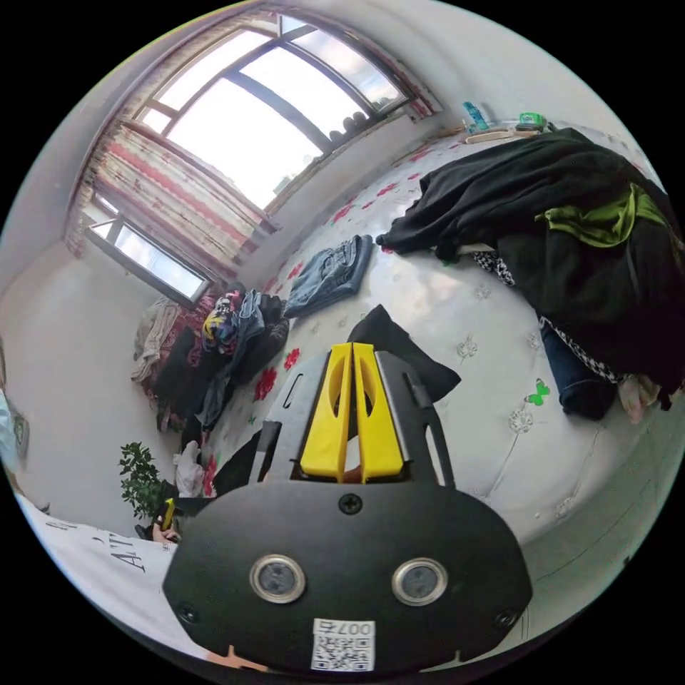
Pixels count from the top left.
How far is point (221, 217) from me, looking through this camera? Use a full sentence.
The camera is separated from point (221, 217) by 129.8 cm.
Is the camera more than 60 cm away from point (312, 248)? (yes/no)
Yes
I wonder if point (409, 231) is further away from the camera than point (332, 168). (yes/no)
No
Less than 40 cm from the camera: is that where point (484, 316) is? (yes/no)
Yes
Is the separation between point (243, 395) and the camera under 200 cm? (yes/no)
Yes
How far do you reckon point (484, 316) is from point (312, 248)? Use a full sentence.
Measured in 3D, the distance from point (484, 316) to point (312, 248) is 114.6 cm.
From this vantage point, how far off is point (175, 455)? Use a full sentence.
The picture puts point (175, 455) at a depth of 100.0 cm.
